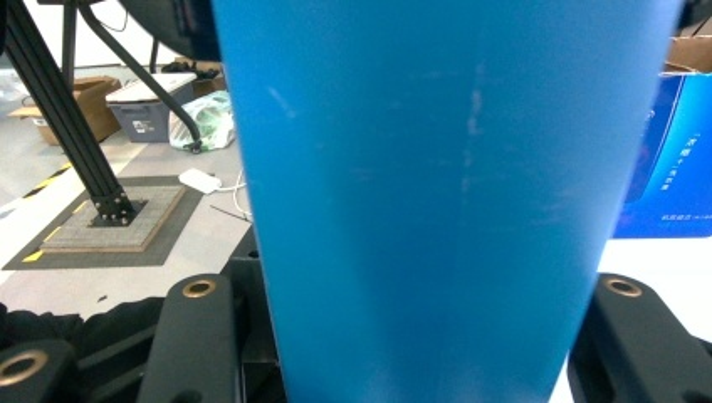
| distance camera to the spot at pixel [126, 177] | 1.88 m |
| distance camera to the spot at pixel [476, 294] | 0.05 m |
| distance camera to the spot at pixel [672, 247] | 0.35 m |
